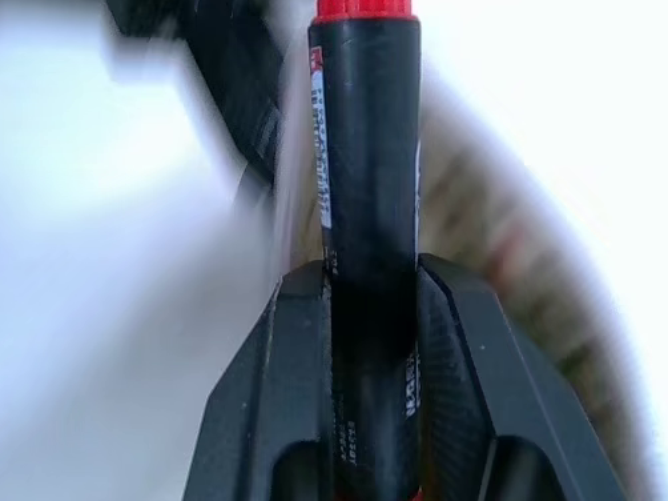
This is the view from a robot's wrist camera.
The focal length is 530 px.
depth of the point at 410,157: 84 millimetres
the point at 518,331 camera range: 71 millimetres
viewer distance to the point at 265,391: 63 millimetres
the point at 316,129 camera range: 89 millimetres
